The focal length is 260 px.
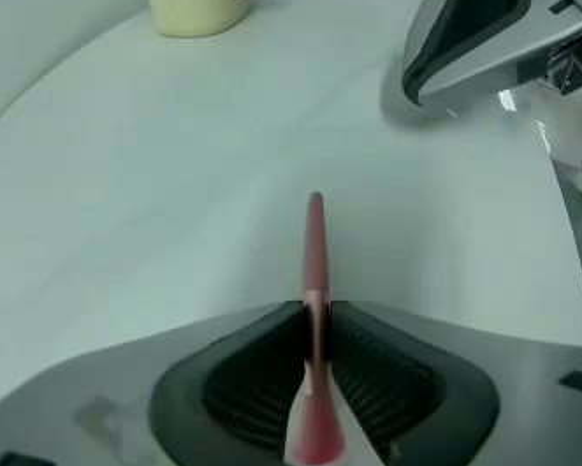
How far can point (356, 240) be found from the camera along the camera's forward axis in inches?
5.49

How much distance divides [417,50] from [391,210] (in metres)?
0.09

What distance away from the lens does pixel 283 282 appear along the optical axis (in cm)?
13.2

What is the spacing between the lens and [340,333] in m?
0.10

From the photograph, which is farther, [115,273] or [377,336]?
[115,273]

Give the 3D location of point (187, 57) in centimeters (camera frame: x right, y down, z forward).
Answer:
(-10.3, -16.2, 20.9)

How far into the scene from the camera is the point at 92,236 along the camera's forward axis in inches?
5.59

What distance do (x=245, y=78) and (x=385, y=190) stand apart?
146mm

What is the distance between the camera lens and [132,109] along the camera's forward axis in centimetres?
18.2

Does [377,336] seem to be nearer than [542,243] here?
Yes

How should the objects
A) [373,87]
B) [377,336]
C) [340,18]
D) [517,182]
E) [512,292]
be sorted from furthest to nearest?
1. [340,18]
2. [373,87]
3. [517,182]
4. [512,292]
5. [377,336]

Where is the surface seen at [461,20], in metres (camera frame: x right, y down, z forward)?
(0.101, -0.121, 0.105)

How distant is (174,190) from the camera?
0.15 m

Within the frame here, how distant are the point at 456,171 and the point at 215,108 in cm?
17.8

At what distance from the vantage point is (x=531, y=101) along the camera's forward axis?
18.2cm

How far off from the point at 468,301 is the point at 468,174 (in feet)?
0.28

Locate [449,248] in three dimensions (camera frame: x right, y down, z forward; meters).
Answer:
(0.087, 0.012, 0.135)

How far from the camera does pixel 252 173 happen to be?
157mm

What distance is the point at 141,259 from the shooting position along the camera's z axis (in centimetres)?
13.7

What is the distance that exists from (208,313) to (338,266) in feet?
0.22

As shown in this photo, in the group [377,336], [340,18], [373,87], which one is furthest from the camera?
[340,18]

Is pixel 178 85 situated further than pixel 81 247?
Yes
